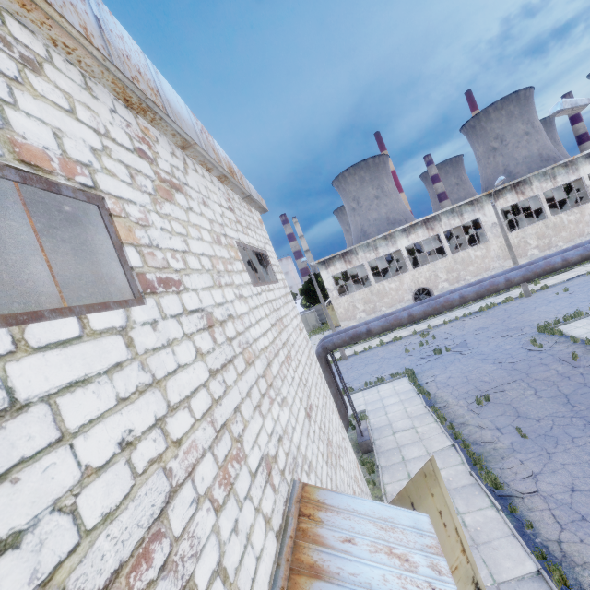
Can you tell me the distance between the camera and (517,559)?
7.07 metres

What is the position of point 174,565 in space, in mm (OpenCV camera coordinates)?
(-797, 1791, 1953)

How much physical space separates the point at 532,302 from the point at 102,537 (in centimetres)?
3010

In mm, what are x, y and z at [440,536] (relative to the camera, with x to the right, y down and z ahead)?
(2547, 4246, 5176)

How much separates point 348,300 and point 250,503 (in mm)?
29854

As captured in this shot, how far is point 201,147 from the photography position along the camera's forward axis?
17.2ft

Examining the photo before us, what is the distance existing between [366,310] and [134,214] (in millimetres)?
30597

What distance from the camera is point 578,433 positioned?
996 cm

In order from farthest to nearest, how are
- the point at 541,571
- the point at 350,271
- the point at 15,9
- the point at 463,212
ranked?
the point at 350,271 > the point at 463,212 > the point at 541,571 > the point at 15,9

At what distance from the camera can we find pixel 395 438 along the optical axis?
1356 cm

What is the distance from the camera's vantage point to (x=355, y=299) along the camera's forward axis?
32094 mm

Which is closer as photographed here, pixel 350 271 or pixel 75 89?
pixel 75 89

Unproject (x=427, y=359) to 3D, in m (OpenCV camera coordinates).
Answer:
(9.41, 4.56, 20.98)

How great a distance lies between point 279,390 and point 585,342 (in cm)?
1791

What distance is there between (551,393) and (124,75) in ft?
55.9

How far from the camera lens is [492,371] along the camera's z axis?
52.5ft

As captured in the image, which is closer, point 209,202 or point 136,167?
point 136,167

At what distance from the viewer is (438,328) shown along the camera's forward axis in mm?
26703

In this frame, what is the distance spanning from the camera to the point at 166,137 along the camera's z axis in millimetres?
4648

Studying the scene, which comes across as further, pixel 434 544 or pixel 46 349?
pixel 434 544

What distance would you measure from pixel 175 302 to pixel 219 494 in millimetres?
1879

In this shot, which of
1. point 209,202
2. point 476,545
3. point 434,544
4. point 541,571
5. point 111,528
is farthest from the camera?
point 476,545

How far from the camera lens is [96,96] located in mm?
3174
